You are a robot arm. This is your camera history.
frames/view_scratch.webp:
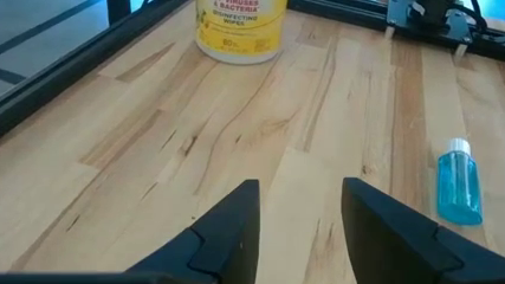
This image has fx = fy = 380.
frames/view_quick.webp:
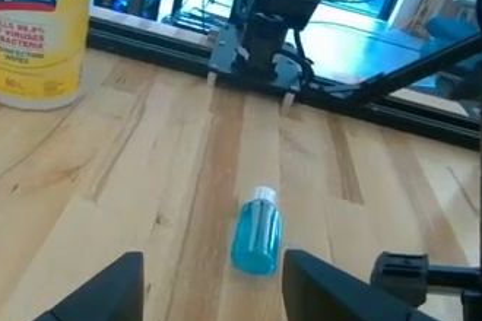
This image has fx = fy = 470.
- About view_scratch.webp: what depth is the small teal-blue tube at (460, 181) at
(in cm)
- Around 32.1 centimetres
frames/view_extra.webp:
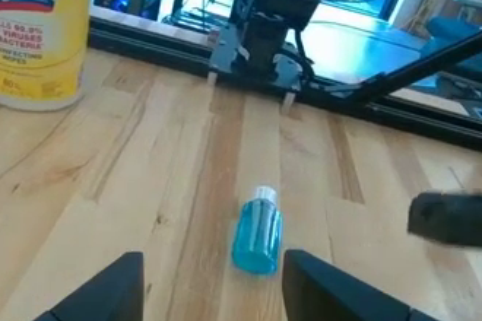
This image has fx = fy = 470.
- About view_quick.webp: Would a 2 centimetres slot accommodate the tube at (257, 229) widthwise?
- No
